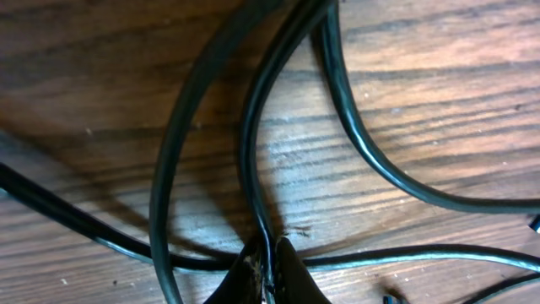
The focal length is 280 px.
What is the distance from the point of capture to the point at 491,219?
0.119 m

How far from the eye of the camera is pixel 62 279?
87 millimetres

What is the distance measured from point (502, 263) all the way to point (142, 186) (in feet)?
0.599

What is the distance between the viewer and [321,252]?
107 mm

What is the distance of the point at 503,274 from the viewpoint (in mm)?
156

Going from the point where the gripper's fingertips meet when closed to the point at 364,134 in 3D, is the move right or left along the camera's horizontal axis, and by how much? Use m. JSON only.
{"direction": "right", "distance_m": 0.027}

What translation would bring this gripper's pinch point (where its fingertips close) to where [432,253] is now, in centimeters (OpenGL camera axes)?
(7.3, -1.1, -2.6)

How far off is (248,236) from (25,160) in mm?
63

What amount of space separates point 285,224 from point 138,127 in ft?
0.181

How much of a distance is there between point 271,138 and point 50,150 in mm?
52

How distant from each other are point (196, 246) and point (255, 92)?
57 mm

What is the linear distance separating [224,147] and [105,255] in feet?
0.175

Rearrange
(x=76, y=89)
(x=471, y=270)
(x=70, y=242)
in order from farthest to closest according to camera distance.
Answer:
(x=471, y=270)
(x=70, y=242)
(x=76, y=89)

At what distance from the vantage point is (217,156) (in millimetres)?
72

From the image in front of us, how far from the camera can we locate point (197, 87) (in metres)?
0.059

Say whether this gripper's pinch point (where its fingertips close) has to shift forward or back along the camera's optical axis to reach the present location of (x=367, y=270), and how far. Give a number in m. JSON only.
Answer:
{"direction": "forward", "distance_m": 0.028}

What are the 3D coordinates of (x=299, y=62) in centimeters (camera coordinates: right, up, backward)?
(0.6, 2.0, -6.2)

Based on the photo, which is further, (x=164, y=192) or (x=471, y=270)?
(x=471, y=270)

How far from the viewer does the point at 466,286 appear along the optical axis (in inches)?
6.15

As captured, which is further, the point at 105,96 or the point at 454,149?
the point at 454,149

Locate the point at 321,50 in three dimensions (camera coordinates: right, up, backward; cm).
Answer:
(1.1, 2.3, -6.1)

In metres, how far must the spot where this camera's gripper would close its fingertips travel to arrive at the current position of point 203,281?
0.029

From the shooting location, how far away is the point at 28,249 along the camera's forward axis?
0.077 meters

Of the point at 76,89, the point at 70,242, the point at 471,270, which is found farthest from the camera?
the point at 471,270

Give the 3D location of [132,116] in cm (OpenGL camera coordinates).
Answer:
(-3.1, 0.8, -6.2)

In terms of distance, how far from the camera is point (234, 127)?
68 mm
